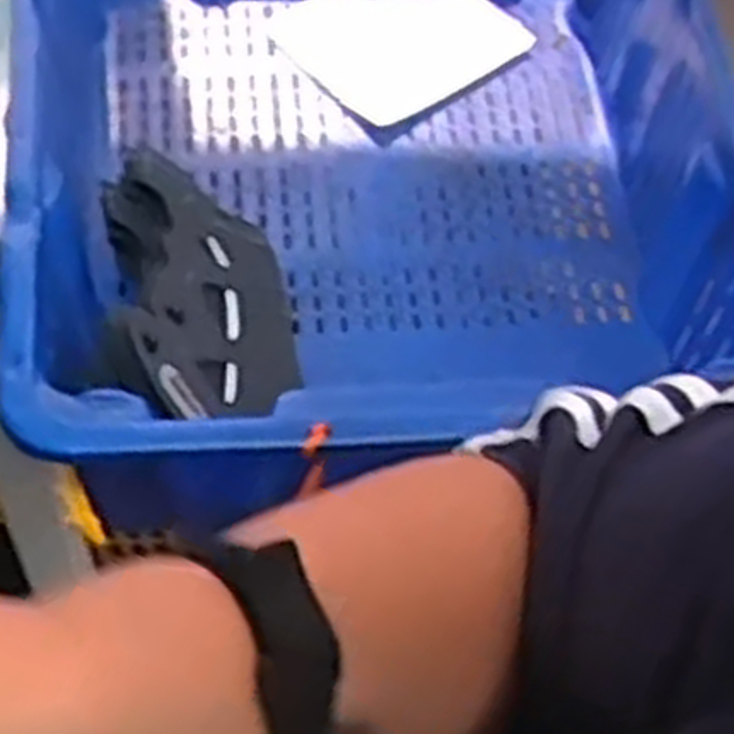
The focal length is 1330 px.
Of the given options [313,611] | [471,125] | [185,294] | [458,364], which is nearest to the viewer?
[313,611]

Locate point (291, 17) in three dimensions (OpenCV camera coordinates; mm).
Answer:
(-61, -282, 1097)

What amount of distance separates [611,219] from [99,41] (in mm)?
416

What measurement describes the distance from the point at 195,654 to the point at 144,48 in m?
0.844

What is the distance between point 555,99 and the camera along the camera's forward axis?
1062 mm

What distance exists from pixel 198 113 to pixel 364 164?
137mm

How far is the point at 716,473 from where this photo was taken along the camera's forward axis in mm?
342

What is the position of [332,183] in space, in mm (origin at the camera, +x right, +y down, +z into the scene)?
(-25, -134, 985)

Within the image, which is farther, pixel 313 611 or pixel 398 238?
pixel 398 238

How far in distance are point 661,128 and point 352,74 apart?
28.1 centimetres

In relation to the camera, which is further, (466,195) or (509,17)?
(509,17)

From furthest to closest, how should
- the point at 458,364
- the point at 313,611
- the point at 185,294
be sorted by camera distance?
the point at 458,364 > the point at 185,294 > the point at 313,611

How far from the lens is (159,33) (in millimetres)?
1077

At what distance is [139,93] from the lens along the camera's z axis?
1.038m

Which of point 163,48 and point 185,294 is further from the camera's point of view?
point 163,48

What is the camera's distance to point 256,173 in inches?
39.20

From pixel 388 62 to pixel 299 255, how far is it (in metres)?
0.256

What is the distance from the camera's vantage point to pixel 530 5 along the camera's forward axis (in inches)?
44.21

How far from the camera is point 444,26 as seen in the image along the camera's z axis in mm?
1120

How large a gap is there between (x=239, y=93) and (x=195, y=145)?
0.209 ft

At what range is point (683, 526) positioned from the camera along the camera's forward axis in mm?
328

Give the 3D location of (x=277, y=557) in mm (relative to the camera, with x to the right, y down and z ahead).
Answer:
(-22, 48, 335)

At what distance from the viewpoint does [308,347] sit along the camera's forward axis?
2.918 ft
